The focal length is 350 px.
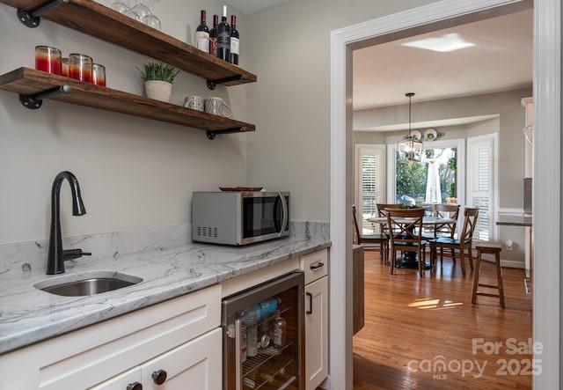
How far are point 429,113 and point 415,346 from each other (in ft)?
14.6

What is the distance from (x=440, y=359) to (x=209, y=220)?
76.2 inches

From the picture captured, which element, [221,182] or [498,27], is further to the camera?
[498,27]

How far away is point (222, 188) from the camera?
2145 millimetres

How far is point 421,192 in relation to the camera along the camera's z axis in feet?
23.3

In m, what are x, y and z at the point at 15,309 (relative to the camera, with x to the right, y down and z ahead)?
(-0.70, 0.30, 0.91)

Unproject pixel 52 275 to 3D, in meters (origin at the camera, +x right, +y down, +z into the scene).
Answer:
(-0.85, 0.30, 1.28)

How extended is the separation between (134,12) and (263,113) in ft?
3.47

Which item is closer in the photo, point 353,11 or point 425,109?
point 353,11

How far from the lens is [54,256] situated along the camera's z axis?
1.30 metres

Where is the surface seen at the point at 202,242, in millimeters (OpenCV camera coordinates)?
(-464, 280, 2045)

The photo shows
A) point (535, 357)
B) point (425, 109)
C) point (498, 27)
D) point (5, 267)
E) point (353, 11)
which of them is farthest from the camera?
point (425, 109)

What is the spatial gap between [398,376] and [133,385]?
6.22 ft

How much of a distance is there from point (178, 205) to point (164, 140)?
1.25 feet

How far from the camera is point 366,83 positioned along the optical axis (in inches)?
193

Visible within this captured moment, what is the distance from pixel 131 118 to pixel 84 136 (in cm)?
28

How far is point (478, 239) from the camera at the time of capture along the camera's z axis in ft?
19.9

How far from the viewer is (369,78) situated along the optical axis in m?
4.71

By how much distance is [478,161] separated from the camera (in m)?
6.07

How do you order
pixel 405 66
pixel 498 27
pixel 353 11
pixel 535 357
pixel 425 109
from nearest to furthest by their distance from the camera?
pixel 535 357 < pixel 353 11 < pixel 498 27 < pixel 405 66 < pixel 425 109

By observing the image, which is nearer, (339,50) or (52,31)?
(52,31)

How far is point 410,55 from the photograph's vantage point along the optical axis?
153 inches

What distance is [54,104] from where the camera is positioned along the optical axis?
146 cm
